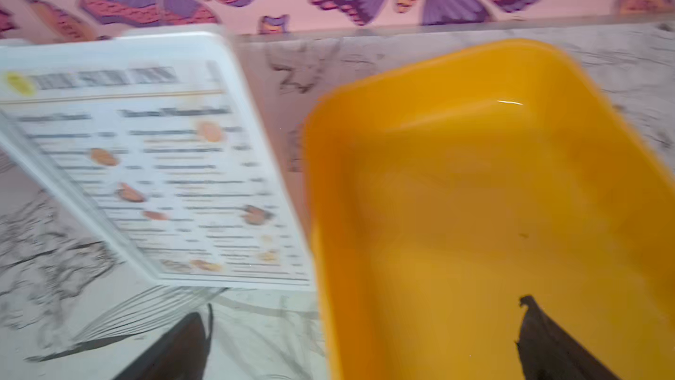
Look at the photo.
How much more must the gripper move forward for its fingers to be level with the white photo-printed paper menu near x=141, y=131?
(A) 6.2 cm
(B) 4.0 cm
(C) 9.8 cm

(C)

Say whether the white photo-printed paper menu near x=141, y=131 is left of the gripper.
(A) No
(B) Yes

(B)

Determine whether the yellow tray near x=488, y=190 is positioned to the right of the gripper in the frame.
(A) Yes
(B) No

(A)

